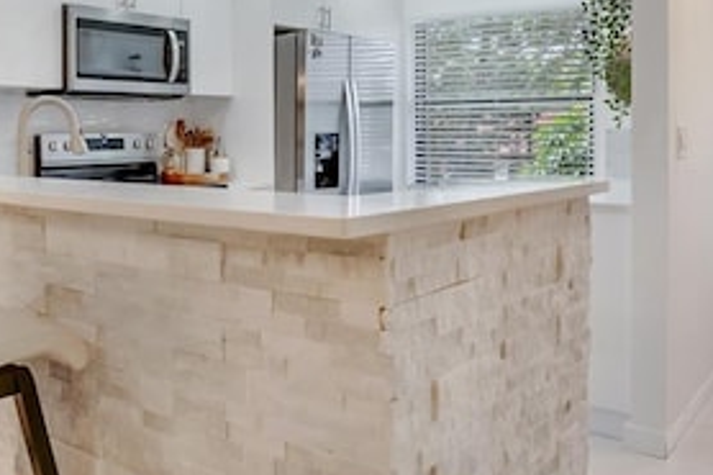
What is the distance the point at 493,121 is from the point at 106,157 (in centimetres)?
260

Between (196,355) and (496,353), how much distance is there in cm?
60

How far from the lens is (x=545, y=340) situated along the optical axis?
1.89 metres

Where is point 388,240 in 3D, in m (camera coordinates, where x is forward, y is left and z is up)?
(1.28, -0.05, 0.00)

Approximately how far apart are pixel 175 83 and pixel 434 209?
3180mm

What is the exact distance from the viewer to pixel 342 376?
1.35m

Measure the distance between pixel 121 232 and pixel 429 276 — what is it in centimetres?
66

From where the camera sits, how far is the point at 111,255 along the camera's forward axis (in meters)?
1.65

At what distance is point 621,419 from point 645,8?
1575mm

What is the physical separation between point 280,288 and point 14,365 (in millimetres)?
653

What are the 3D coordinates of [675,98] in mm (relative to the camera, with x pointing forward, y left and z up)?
(2971, -1174, 522)

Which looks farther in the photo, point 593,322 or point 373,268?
point 593,322

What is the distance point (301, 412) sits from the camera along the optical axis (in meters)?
1.41

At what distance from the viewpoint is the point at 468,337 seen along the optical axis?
1548 millimetres

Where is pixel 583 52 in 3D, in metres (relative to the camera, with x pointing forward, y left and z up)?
(4.90, -1.39, 1.15)

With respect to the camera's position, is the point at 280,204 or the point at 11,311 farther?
the point at 11,311

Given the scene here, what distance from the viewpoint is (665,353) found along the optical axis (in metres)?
2.99

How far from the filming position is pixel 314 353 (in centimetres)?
138

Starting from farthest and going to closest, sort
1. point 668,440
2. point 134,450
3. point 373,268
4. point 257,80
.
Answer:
point 257,80, point 668,440, point 134,450, point 373,268

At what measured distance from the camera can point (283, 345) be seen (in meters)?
1.41

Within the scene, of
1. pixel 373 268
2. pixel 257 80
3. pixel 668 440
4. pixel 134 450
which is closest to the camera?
pixel 373 268

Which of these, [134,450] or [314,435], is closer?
[314,435]

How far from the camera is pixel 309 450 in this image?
1409 millimetres
